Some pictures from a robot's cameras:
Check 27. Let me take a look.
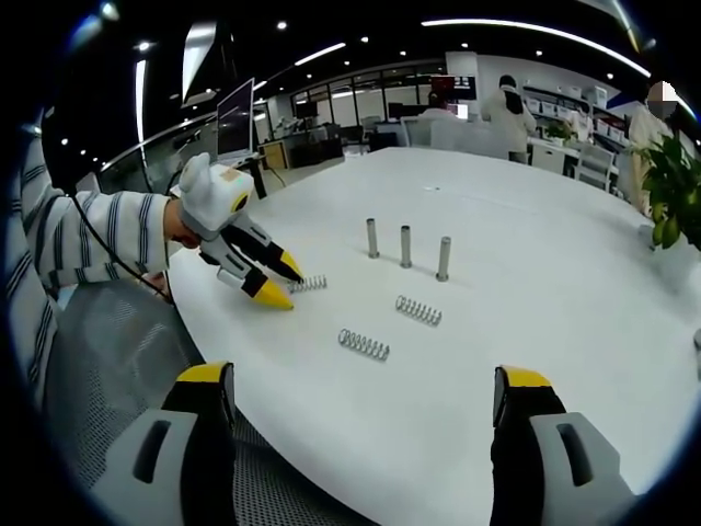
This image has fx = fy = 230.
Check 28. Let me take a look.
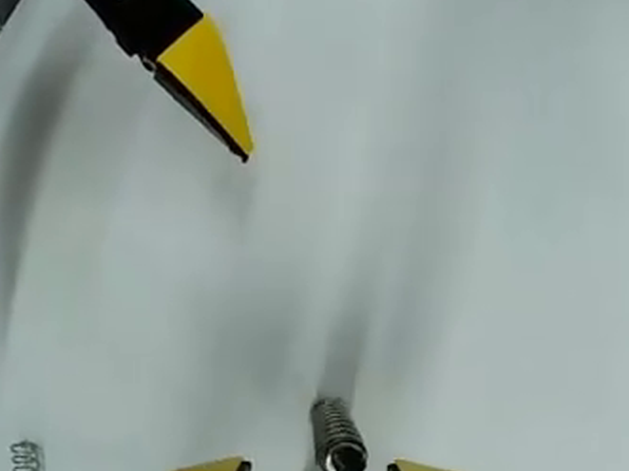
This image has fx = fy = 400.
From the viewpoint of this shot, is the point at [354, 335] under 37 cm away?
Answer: yep
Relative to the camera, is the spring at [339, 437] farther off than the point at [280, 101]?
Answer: nope
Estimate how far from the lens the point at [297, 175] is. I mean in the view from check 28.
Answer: around 17.8 cm
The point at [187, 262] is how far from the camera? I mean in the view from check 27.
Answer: around 42.2 cm
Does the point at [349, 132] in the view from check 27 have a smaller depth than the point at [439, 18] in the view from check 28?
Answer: nope
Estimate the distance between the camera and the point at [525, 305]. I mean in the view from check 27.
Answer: around 22.8 cm
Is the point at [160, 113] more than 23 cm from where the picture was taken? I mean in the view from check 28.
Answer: nope
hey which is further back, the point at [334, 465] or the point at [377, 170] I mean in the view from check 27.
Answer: the point at [377, 170]
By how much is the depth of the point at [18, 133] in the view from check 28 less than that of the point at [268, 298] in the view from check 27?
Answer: 8.0 cm
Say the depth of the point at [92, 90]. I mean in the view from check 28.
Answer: around 18.3 cm
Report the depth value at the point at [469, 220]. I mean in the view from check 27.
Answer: around 40.4 cm
